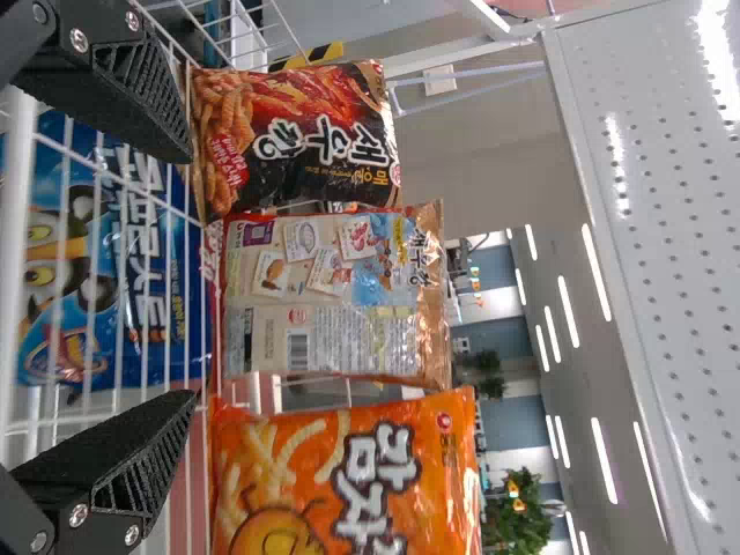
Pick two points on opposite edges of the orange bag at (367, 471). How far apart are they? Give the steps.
Physical size ~ 21.1 cm
Opposite edges: (214, 471), (476, 471)
Size in the image = 476 - 214 = 262 px
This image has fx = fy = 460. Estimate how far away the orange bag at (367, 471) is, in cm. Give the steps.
Distance = focal length * physical size / size in the image = 460 * 21.1 / 262 = 37.0 cm
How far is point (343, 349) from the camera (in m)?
0.38
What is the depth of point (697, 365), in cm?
35.9
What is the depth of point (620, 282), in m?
0.39
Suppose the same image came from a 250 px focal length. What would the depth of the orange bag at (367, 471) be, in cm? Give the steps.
Distance = focal length * physical size / size in the image = 250 * 21.1 / 262 = 20.1 cm
